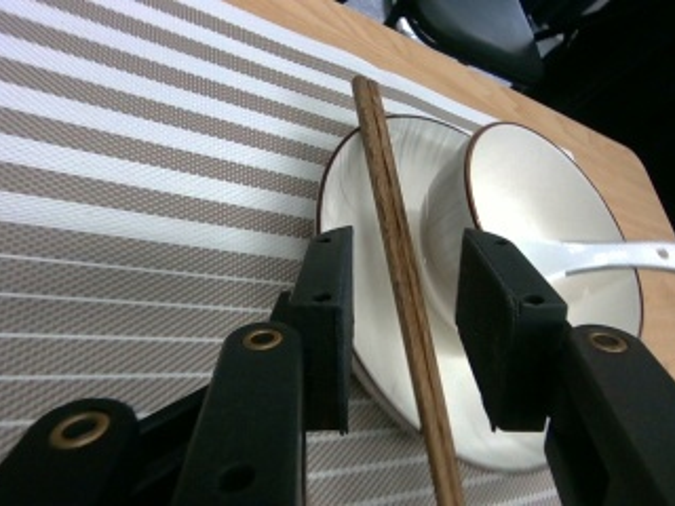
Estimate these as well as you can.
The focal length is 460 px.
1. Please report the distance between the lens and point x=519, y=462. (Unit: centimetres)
18.5 cm.
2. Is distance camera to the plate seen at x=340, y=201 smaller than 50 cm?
Yes.
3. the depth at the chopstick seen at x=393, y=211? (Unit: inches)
7.6 in.
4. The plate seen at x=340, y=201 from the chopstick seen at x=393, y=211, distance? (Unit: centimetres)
3.1 cm.
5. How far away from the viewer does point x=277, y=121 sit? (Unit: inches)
9.3 in.
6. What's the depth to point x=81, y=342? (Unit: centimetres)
15.1 cm.
